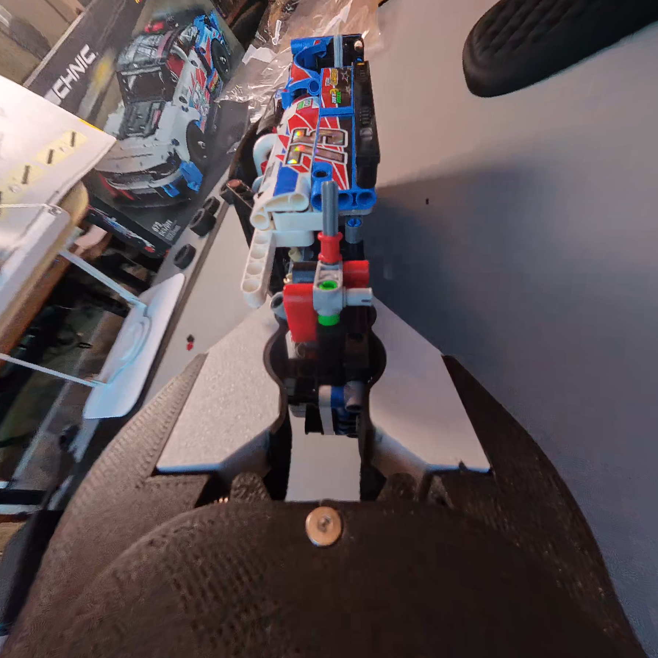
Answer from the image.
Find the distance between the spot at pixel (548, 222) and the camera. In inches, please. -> Roughly 6.7 inches.
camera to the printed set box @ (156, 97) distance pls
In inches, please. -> Looks like 18.9 inches.
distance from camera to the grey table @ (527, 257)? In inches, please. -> The camera is 6.7 inches from the grey table @ (527, 257).
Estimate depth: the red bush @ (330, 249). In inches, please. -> 3.6 inches.
